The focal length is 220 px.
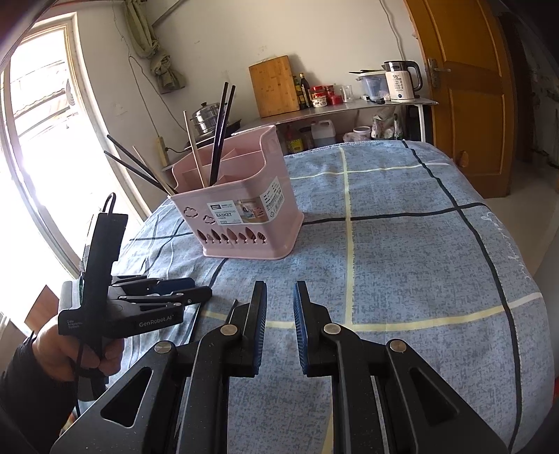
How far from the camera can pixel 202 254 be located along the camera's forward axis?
32.4 cm

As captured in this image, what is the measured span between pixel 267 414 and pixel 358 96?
1.644 metres

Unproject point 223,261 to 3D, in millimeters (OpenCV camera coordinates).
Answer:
(-76, 37, 291)

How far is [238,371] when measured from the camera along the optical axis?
0.065 meters

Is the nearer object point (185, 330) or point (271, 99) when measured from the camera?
point (185, 330)

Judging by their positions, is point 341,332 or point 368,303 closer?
point 341,332

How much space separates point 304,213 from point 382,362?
0.889ft

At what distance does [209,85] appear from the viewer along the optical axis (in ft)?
4.449

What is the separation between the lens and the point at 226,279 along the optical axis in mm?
258

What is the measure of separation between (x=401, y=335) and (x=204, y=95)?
1901 mm

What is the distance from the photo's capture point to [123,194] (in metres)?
1.193

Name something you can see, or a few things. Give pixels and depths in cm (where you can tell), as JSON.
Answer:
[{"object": "shelf", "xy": [349, 108], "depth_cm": 94.6}, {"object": "kettle", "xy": [400, 80], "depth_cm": 74.4}, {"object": "cutting board", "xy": [274, 86], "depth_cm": 125.4}, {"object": "wooden door", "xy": [465, 87]}]

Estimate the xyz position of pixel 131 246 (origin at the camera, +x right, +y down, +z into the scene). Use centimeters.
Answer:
(-36.2, 2.9, 44.1)

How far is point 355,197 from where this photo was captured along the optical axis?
305 mm

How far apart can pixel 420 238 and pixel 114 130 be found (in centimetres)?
160.4

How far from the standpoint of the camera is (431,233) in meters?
0.206

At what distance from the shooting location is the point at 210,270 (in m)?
0.282
